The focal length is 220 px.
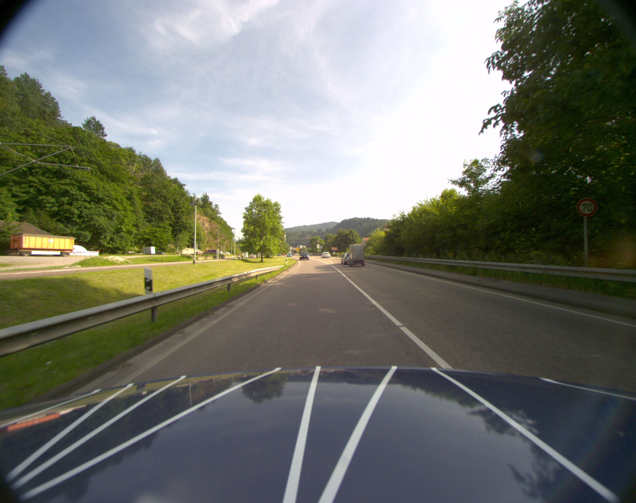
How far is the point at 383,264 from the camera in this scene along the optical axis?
2482 centimetres

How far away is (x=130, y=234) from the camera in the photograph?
6373 cm

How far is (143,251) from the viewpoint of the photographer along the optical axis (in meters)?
63.8

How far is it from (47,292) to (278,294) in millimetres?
6504

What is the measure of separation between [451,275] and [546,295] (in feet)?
19.5

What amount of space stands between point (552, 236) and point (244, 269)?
73.7ft

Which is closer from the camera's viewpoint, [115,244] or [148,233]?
[115,244]

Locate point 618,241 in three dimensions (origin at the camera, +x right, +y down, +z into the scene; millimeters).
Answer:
(9977, -310, 7414)

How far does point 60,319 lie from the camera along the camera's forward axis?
17.2 feet

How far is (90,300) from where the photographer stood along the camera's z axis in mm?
6483

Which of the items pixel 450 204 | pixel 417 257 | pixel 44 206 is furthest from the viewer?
pixel 44 206

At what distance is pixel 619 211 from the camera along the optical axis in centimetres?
768

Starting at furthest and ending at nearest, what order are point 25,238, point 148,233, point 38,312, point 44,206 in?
1. point 148,233
2. point 44,206
3. point 25,238
4. point 38,312

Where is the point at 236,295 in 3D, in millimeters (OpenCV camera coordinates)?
(-3094, 1683, 8543)

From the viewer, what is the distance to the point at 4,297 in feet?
16.9

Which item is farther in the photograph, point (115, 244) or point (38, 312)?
point (115, 244)

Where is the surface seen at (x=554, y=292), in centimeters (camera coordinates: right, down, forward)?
(758, 132, 713)

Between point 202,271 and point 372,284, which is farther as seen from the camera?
point 202,271

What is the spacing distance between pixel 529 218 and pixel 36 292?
1844 centimetres

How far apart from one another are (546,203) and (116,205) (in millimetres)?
79791

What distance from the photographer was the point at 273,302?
7.77 metres

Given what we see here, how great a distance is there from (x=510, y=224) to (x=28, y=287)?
17488 millimetres

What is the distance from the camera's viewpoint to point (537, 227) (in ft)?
37.0
